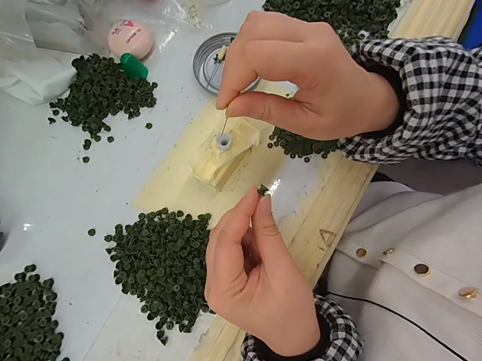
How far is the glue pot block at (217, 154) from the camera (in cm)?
24.9
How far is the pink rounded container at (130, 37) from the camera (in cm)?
28.4
